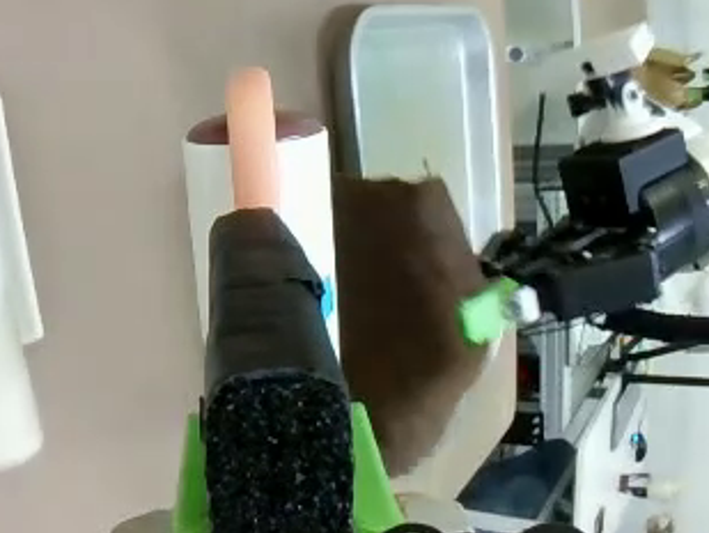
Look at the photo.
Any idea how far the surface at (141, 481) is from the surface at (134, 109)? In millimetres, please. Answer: approx. 195 millimetres
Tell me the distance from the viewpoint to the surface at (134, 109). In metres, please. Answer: approx. 0.400 metres
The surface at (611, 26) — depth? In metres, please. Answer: approx. 2.270 metres
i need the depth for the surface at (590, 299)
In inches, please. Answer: approx. 15.9 inches
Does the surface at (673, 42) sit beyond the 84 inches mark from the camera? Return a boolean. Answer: true
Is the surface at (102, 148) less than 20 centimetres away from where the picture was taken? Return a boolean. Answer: false
